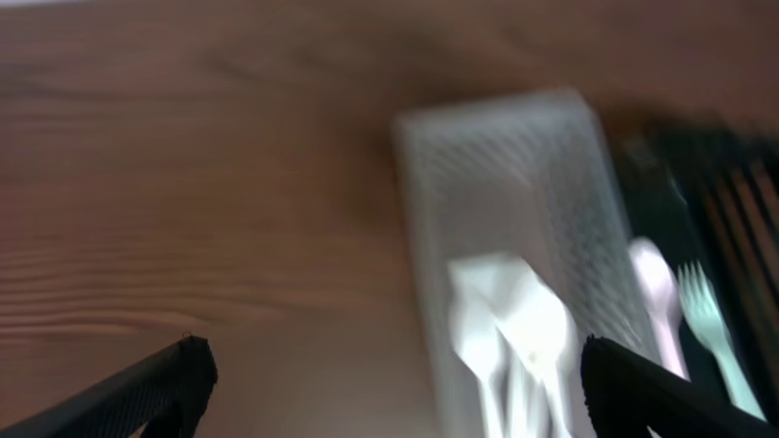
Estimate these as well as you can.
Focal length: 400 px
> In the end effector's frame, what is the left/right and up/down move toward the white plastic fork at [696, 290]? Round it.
right by 9 inches; down by 4 inches
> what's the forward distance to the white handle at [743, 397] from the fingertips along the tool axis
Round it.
5 inches
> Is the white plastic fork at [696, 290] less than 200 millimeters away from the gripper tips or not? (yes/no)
no
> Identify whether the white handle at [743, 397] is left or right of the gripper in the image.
right
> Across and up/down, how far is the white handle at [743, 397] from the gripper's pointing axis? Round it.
right by 10 inches; down by 7 inches
